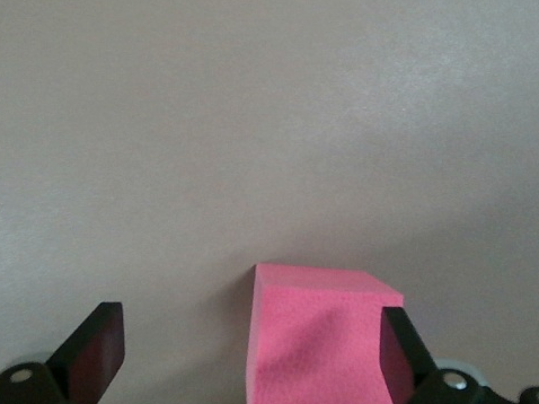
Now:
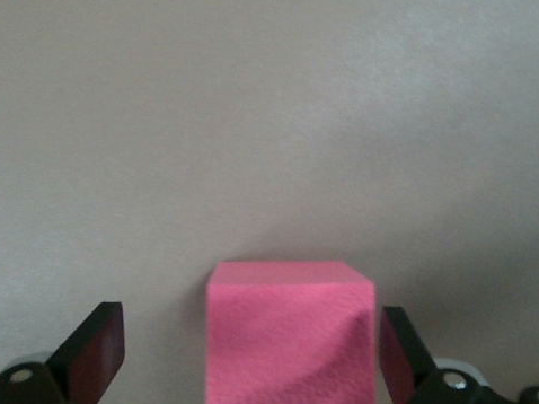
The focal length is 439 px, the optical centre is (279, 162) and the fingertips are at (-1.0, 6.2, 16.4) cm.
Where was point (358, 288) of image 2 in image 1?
[390, 297]
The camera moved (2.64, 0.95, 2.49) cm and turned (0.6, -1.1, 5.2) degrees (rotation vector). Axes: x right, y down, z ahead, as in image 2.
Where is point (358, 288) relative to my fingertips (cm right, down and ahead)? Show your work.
In image 1: (390, 297)
Lens distortion: small
Corrected for the turn = (390, 297) rotated by (-0.6, 1.1, -5.2) degrees = (411, 292)
Shift in x = 411 - 358 = 53 px
Pixels from centre = 411 - 279 = 132 px
Depth = (focal length * move right - pixels from centre * move ahead) / shift = (439 * 2.64 - 132 * 2.49) / 53 = (1158.96 - 328.68) / 53 = 830.28 / 53 = 15.7 cm
Right of the camera = (x - centre x) * depth / focal length = (358 - 279) * 15.7 / 439 = 2.8 cm
Down from the camera = (y - centre y) * depth / focal length = (288 - 162) * 15.7 / 439 = 4.5 cm
From the fingertips = (right, down, depth) - fingertips = (2.8, 4.5, 15.7) - (-1.0, 6.2, 16.4) = (3.8, -1.7, -0.7) cm
Would closing now pinch that exact spot? maybe
